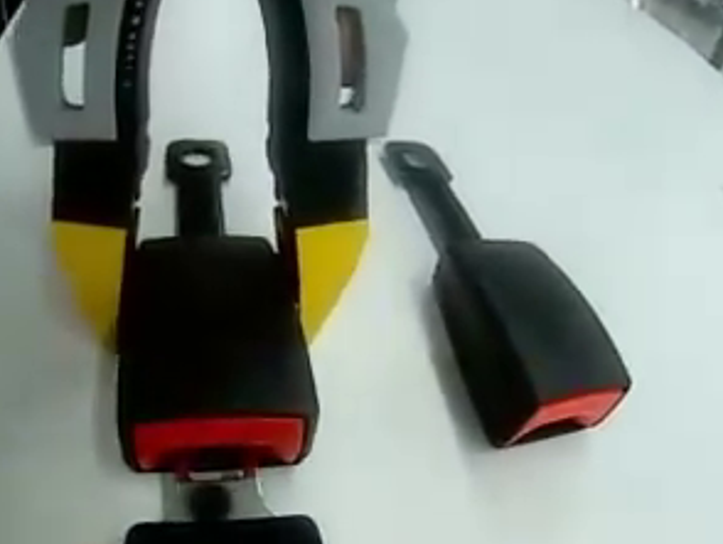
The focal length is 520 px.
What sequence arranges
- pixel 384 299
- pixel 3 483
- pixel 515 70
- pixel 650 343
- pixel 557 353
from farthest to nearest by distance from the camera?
pixel 515 70 → pixel 650 343 → pixel 384 299 → pixel 557 353 → pixel 3 483

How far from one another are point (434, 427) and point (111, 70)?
143 mm

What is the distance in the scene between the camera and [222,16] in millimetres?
356

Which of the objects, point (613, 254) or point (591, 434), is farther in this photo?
point (613, 254)

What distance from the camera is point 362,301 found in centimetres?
20.0

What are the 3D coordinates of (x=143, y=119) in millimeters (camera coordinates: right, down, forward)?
(-51, -39, 117)

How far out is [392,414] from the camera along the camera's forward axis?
6.68 inches

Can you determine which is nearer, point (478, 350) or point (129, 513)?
point (129, 513)

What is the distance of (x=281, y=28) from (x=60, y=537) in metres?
0.15

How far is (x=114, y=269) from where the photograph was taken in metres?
0.12

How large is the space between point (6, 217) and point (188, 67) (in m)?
0.15

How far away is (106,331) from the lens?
0.13 m

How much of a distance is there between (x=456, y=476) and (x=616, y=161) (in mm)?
296

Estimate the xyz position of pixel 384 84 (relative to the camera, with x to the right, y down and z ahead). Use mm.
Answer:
(8, -47, 128)

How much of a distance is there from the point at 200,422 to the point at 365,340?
8.2 cm

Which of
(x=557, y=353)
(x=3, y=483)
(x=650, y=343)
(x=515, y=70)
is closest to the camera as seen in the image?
(x=3, y=483)

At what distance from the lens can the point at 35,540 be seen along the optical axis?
108 mm

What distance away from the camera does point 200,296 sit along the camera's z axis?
0.457 ft

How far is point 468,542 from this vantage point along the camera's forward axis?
0.15 m

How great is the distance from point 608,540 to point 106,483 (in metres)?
0.17

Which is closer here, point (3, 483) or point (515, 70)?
point (3, 483)

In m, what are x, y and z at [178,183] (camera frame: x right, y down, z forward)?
(-0.074, -0.038, 0.205)

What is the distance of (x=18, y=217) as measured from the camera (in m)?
0.18
